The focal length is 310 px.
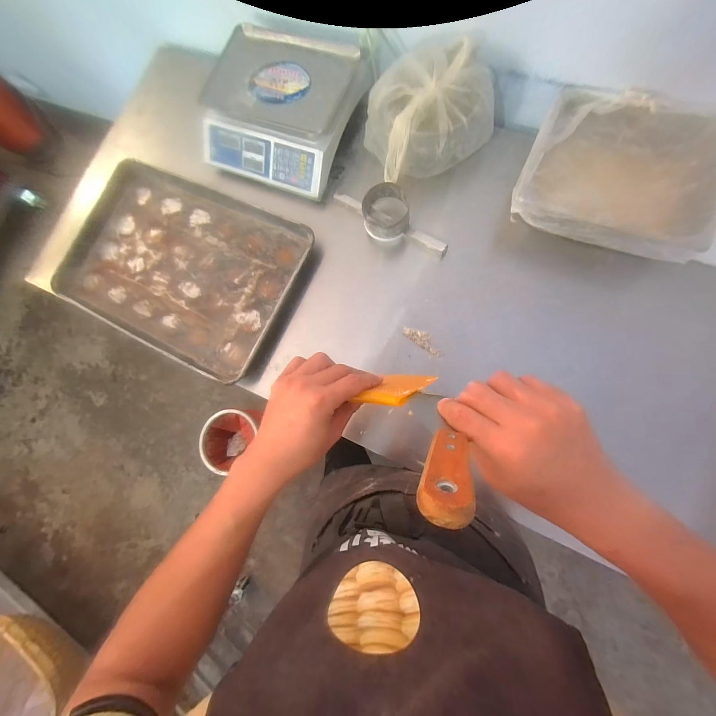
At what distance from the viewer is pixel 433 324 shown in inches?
26.76

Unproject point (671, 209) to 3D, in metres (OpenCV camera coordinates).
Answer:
(0.569, -0.270, 0.568)

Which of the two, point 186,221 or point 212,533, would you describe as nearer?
point 212,533

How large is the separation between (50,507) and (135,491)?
0.502 meters

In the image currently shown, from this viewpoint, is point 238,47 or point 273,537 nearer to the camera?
point 238,47

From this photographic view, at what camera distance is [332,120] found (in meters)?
0.682

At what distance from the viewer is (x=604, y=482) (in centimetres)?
23.9

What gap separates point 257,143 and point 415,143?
0.372 m

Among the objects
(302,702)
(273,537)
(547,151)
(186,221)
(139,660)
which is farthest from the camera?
(273,537)

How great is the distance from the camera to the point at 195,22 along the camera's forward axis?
5.496 ft

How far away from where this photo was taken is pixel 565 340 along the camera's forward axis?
63.4 centimetres

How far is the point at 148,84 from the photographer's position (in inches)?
35.68

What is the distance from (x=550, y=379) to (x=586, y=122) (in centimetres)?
51.5

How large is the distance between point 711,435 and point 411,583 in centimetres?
70.6

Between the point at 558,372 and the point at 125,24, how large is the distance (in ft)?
8.298

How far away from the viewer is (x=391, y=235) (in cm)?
68.1

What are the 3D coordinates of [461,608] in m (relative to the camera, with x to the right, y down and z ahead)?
(0.088, 0.214, 0.267)

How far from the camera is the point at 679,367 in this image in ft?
2.014

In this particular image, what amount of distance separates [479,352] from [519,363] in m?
0.080

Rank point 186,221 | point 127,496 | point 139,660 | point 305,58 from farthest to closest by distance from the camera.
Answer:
1. point 127,496
2. point 186,221
3. point 305,58
4. point 139,660

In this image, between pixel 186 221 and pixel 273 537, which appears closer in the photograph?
pixel 186 221

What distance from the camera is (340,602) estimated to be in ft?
0.945

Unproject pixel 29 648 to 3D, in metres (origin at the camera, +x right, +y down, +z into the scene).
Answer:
(-1.156, 1.023, 1.100)
